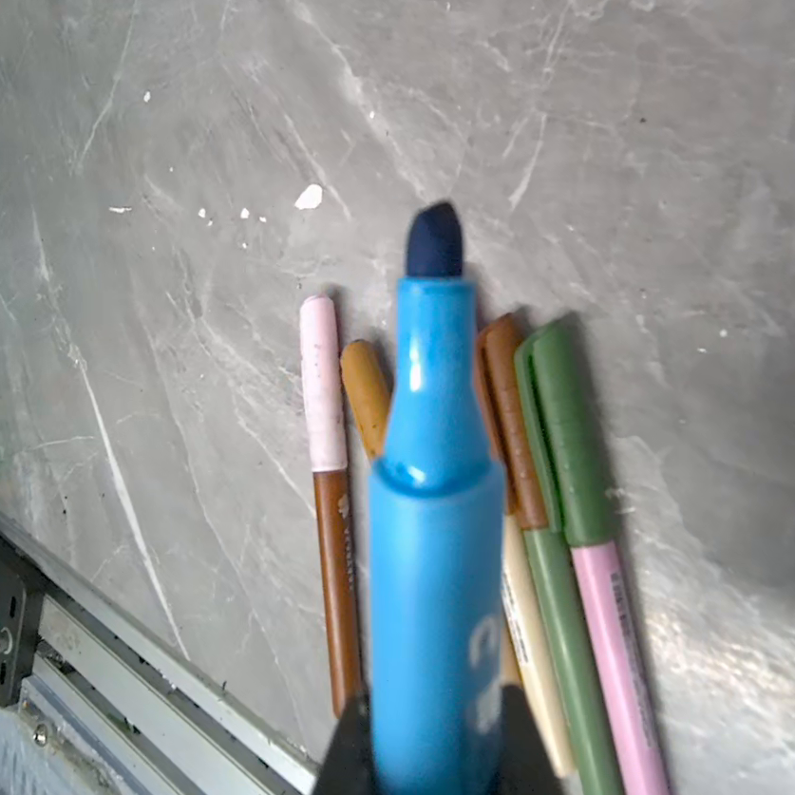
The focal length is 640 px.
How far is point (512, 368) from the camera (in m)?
0.18
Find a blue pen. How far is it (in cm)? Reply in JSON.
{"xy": [433, 485], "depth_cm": 6.3}
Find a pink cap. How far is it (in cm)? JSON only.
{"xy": [320, 312], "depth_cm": 22.6}
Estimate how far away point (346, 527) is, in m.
0.22
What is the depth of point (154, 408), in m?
0.29
